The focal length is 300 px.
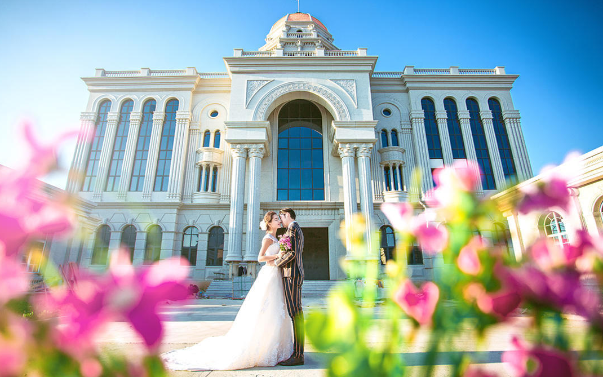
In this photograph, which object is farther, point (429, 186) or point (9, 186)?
point (429, 186)

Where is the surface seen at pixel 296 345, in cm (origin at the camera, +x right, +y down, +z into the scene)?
(-5, 176, 335)

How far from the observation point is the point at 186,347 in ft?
12.8

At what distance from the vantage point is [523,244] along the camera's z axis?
8.34m

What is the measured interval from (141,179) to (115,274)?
20242 millimetres

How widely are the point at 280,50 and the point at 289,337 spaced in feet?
61.4

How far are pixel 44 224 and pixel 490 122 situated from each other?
23.3 m

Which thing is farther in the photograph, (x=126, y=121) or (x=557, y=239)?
(x=126, y=121)

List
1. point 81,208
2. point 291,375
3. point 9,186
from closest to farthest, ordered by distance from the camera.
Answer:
point 9,186 → point 291,375 → point 81,208

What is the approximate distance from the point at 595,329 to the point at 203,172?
18939mm

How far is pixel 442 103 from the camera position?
19.9 metres

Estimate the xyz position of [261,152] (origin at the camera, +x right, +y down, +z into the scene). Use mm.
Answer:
(-2289, -2022, 17008)

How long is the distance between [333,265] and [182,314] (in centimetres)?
1006

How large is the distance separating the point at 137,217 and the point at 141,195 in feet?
4.45

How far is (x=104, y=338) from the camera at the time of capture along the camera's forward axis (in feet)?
14.8

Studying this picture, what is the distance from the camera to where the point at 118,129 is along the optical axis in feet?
64.0

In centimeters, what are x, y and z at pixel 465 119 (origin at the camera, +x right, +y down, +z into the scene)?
(1074, -451, 1958)

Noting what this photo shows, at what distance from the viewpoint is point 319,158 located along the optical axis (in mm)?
19189

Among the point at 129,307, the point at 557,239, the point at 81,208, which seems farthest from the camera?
the point at 81,208

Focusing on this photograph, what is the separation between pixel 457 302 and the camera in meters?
0.61

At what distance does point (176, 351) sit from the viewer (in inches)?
146

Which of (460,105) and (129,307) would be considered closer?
(129,307)

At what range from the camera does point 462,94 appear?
20.2 m
